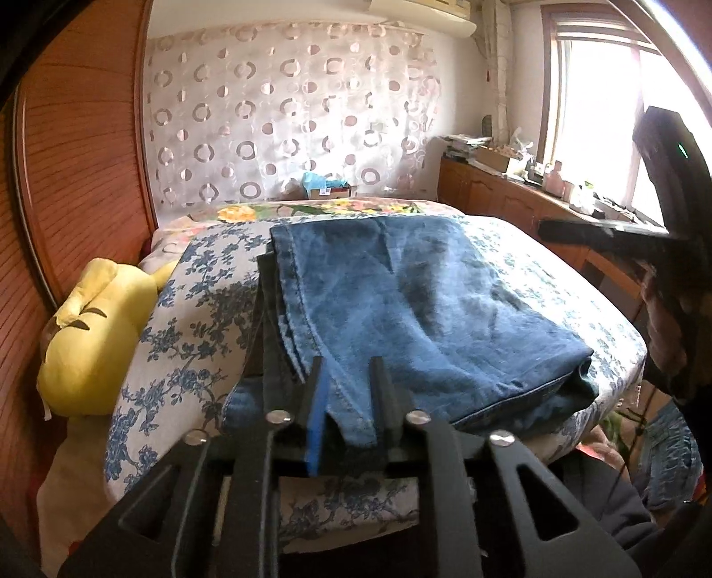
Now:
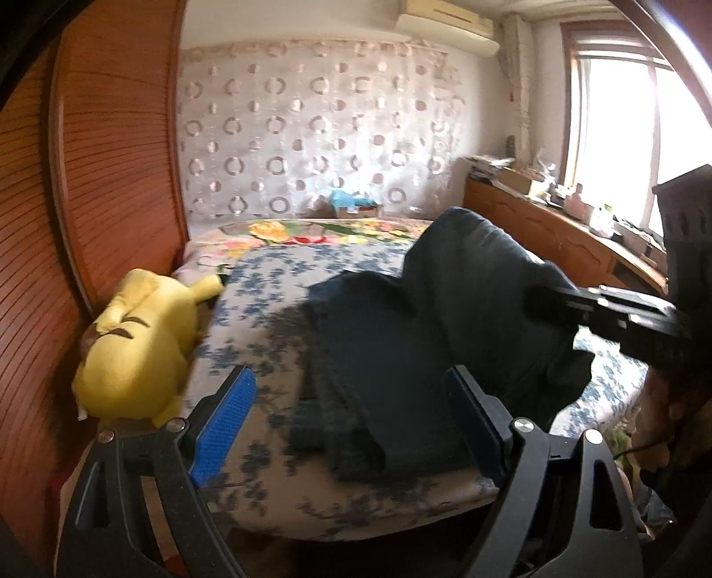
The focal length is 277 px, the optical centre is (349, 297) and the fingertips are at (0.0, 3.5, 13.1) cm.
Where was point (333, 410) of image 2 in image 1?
[278, 388]
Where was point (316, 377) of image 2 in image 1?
[264, 349]
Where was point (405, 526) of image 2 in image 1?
[372, 534]
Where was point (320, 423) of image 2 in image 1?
[261, 406]
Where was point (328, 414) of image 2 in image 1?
[273, 393]
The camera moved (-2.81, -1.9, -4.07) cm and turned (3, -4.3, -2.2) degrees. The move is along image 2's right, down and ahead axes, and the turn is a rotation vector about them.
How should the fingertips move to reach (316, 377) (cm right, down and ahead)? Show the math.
Same point in image 1: (264, 349)
Lens distortion: too large to triangulate
Depth ≈ 25.0 cm
Right of the camera ≈ -3.1 cm
Down from the camera ≈ 7.5 cm
From the fingertips = (right, down, depth) - fingertips = (-3.1, 7.5, 25.0) - (0.0, 3.5, 13.1) = (-3.1, 4.0, 11.9) cm
Would the fingertips close on that exact spot? no
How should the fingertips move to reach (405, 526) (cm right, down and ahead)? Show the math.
Same point in image 1: (372, 534)
Lens distortion: too large to triangulate
Depth ≈ 16.5 cm
Right of the camera ≈ 4.7 cm
Down from the camera ≈ 18.8 cm
From the fingertips = (right, down, depth) - fingertips = (4.7, 18.8, 16.5) - (0.0, 3.5, 13.1) = (4.7, 15.3, 3.4) cm
Would the fingertips close on that exact spot? no
